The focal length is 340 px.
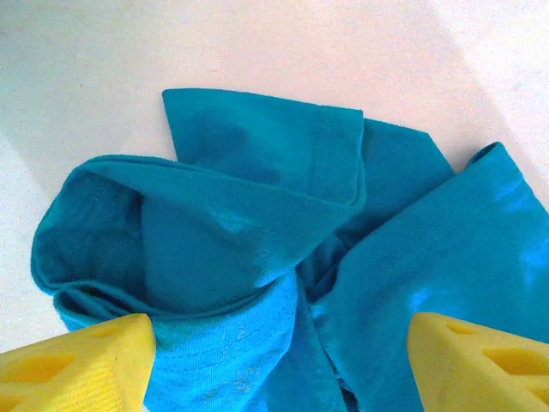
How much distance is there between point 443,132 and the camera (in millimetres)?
169

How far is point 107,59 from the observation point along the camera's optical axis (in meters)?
0.148

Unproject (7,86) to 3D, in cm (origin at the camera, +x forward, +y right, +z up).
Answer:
(14.3, -11.5, 5.1)

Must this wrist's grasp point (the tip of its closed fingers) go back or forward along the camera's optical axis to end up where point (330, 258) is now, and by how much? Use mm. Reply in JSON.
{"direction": "forward", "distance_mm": 51}

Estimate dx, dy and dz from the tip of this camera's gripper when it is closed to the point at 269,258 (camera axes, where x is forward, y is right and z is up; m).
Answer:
(0.003, -0.003, 0.020)

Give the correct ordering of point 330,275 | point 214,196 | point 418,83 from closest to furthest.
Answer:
point 214,196
point 330,275
point 418,83

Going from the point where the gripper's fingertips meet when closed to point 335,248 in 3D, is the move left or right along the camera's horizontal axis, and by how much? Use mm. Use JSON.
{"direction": "right", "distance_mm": 24}

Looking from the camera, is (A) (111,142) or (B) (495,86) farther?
(B) (495,86)

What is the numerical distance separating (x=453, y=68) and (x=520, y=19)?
47 millimetres

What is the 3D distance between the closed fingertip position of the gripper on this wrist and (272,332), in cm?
1.4

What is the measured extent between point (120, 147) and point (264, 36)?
0.084 meters

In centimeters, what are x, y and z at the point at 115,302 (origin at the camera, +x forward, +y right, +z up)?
(11.2, -5.3, -3.2)

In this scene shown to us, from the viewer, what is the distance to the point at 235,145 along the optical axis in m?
0.142

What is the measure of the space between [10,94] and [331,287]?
16.0cm

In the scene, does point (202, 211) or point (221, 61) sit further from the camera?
point (221, 61)

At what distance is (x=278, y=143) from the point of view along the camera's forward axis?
0.465 ft

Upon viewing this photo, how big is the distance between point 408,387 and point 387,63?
15.1 centimetres

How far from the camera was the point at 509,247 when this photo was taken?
15.4 centimetres

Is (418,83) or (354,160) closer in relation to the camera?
(354,160)

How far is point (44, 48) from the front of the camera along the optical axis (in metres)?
0.145

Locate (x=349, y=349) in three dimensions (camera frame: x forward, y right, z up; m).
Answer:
(0.143, 0.032, -0.062)

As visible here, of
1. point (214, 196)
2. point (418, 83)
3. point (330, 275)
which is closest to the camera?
point (214, 196)

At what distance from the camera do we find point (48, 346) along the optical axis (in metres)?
0.074

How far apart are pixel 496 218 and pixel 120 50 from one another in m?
0.185

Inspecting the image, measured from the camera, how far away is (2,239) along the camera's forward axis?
5.61 inches

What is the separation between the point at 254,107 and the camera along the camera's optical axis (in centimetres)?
15.2

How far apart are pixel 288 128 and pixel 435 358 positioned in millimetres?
103
